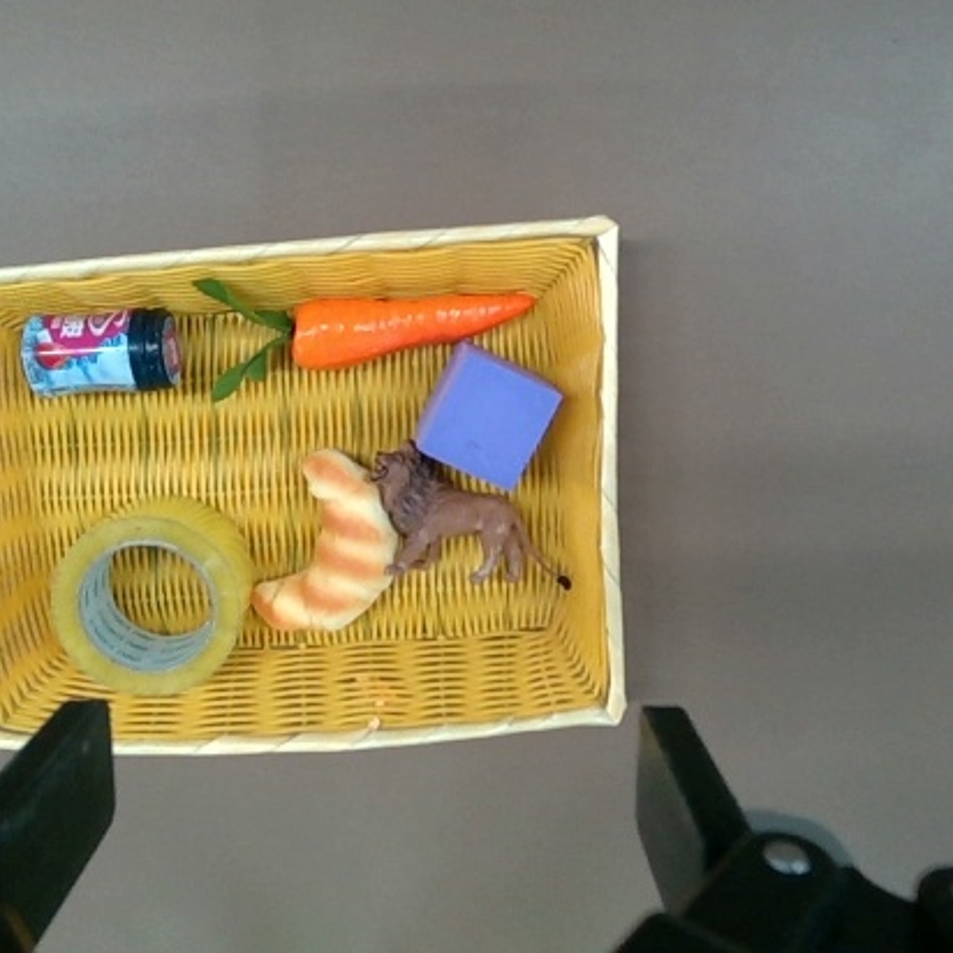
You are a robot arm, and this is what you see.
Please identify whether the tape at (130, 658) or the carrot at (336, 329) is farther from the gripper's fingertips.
the tape
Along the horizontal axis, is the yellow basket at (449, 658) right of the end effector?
yes
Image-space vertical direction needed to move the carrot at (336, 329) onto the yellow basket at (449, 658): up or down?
down
